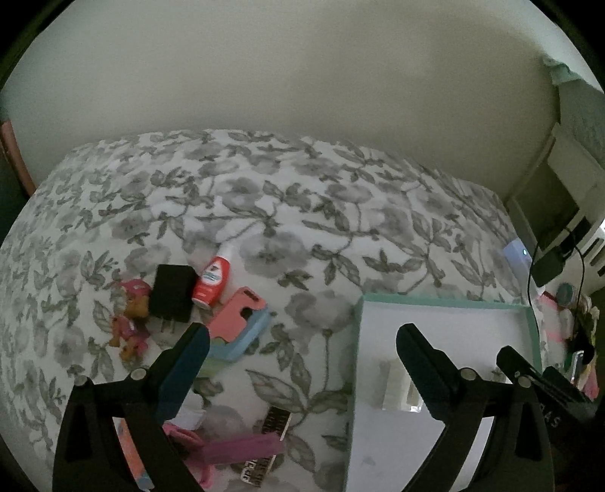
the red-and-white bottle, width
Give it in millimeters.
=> about 27 millimeters
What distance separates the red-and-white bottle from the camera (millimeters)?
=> about 208 millimeters
